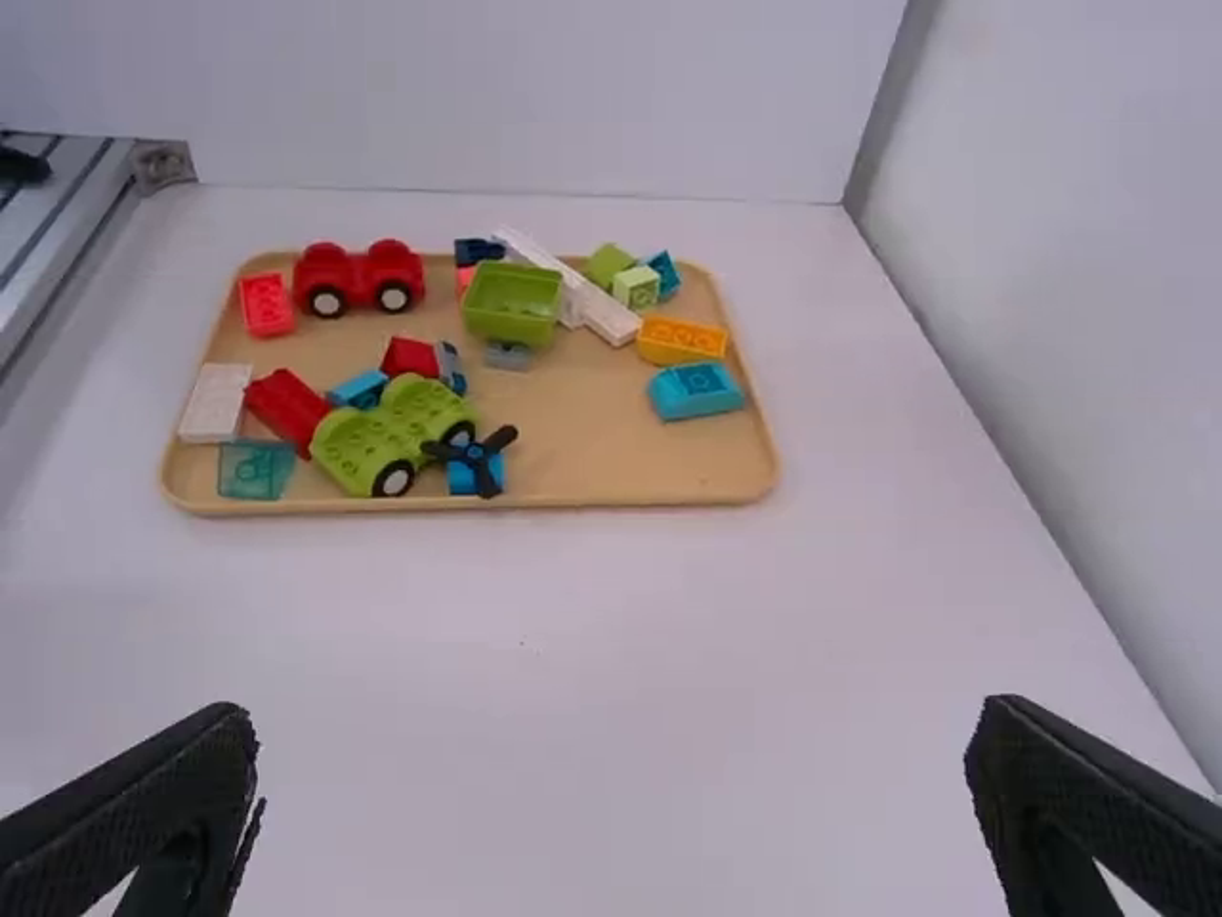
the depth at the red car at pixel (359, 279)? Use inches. 22.0 in
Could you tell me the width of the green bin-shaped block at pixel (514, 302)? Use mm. 70 mm
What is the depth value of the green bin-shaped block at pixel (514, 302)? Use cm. 54.9 cm
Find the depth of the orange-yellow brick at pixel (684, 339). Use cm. 55.3 cm
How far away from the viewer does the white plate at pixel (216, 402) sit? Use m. 0.470 m
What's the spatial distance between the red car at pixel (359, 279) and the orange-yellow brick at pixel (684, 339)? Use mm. 247 mm
